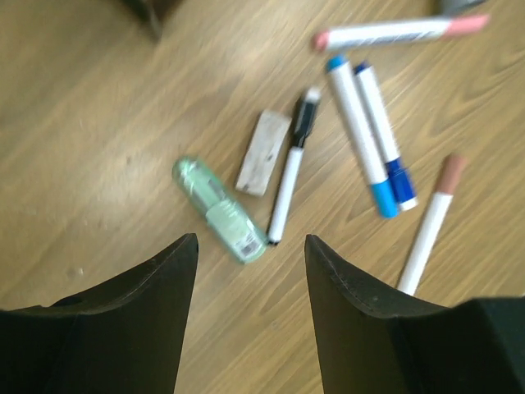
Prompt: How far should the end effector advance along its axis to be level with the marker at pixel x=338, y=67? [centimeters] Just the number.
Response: 12.3

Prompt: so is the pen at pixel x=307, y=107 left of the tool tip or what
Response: No

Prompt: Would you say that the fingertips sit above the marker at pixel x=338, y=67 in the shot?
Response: No

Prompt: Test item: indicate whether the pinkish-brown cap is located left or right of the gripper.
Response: right

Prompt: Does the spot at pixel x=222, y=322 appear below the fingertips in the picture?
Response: Yes

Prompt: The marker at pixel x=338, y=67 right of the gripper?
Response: Yes

